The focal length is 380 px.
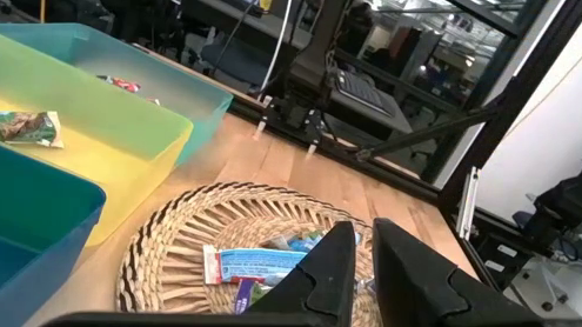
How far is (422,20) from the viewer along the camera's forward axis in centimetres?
265.0

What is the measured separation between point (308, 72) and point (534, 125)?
7.061ft

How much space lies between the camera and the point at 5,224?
27.8 centimetres

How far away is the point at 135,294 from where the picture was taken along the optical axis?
273 mm

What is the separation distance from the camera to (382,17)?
2.702 m

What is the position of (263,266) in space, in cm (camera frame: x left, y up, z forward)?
(2.3, -9.0, 33.2)

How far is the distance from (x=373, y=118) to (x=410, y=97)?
1.900 m

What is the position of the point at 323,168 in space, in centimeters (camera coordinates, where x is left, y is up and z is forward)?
(-6.0, -1.0, 68.4)

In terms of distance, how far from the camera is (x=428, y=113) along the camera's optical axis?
2.796m

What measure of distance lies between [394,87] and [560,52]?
7.243 feet

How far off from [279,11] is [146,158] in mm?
913

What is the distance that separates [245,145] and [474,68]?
2522 millimetres

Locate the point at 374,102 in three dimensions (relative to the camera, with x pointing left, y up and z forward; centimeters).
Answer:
(-24.9, 17.9, 111.7)

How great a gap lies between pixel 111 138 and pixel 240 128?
0.263 meters

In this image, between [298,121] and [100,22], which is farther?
[100,22]

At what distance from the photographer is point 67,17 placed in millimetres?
1980

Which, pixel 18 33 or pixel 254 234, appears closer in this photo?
pixel 254 234

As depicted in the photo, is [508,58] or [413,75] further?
[413,75]

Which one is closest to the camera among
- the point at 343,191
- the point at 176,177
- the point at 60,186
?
the point at 60,186

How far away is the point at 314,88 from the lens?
69.6 cm

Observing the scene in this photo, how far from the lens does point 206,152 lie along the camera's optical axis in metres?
0.546

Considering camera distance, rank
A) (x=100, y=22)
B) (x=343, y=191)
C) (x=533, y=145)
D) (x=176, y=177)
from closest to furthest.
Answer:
(x=176, y=177) → (x=343, y=191) → (x=100, y=22) → (x=533, y=145)

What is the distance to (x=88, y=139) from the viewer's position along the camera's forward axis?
1.477 ft
